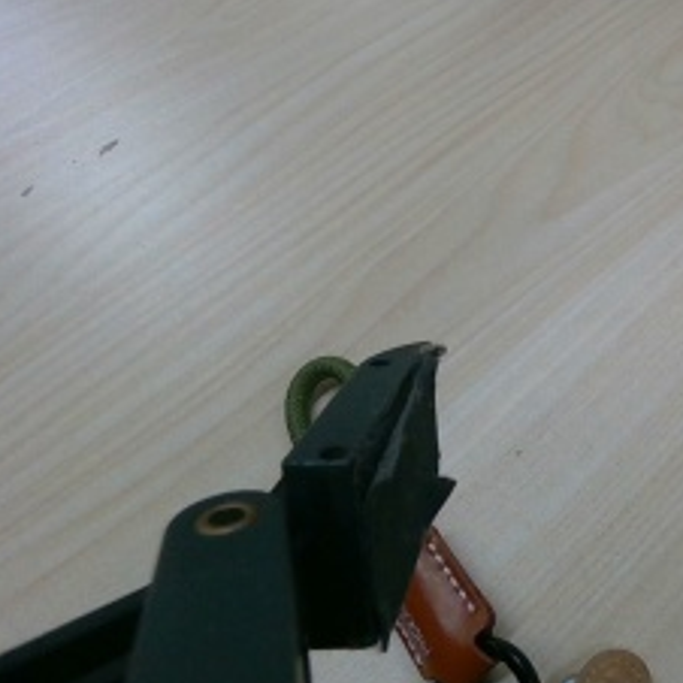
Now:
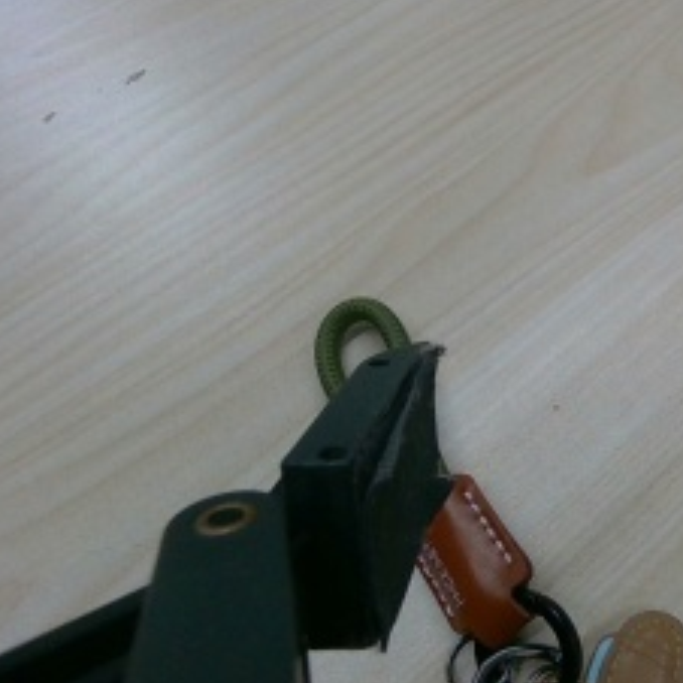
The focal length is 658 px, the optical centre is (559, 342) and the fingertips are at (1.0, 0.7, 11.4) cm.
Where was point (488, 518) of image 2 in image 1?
[451, 568]
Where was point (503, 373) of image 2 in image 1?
[467, 421]
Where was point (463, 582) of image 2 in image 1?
[429, 631]
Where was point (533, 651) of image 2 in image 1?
out of view
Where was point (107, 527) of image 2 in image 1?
[91, 592]
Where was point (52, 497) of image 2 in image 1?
[38, 566]
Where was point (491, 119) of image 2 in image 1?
[451, 170]
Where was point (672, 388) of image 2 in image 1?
[630, 428]
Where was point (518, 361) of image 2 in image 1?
[481, 409]
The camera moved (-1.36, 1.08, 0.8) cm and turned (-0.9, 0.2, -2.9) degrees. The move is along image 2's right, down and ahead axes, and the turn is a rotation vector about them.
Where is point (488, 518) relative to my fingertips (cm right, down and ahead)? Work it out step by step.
Match in image 1: (451, 568)
Lens distortion: small
Without the rotation = (451, 568) rotated by (0.9, -0.2, 2.9) degrees = (438, 551)
Parallax in x = 438 - 488 = -50 px
Pixels from centre = 438 - 559 = -121 px
Depth = (focal length * move right - pixels from centre * move ahead) / parallax = (658 * (-1.36) - (-121) * 0.8) / (-50) = (-894.88 - (-96.8)) / (-50) = -798.08 / (-50) = 16.0 cm
Right of the camera = (x - centre x) * depth / focal length = (488 - 559) * 16.0 / 658 = -1.7 cm
Down from the camera = (y - centre y) * depth / focal length = (518 - 342) * 16.0 / 658 = 4.3 cm
Offset = (right, down, depth) - fingertips = (-1.7, 4.3, 16.0) - (1.0, 0.7, 11.4) = (-2.7, 3.6, 4.6) cm
Would closing now pinch that exact spot? no
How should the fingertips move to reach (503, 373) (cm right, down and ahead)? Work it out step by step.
Match in image 1: (467, 421)
Lens distortion: small
Without the rotation = (467, 421) rotated by (0.9, -0.2, 2.9) degrees = (461, 406)
Parallax in x = 461 - 503 = -42 px
Pixels from centre = 461 - 559 = -98 px
Depth = (focal length * move right - pixels from centre * move ahead) / parallax = (658 * (-1.36) - (-98) * 0.8) / (-42) = (-894.88 - (-78.4)) / (-42) = -816.48 / (-42) = 19.4 cm
Right of the camera = (x - centre x) * depth / focal length = (503 - 559) * 19.4 / 658 = -1.7 cm
Down from the camera = (y - centre y) * depth / focal length = (373 - 342) * 19.4 / 658 = 0.9 cm
Offset = (right, down, depth) - fingertips = (-1.7, 0.9, 19.4) - (1.0, 0.7, 11.4) = (-2.7, 0.2, 8.0) cm
Would closing now pinch that exact spot? no
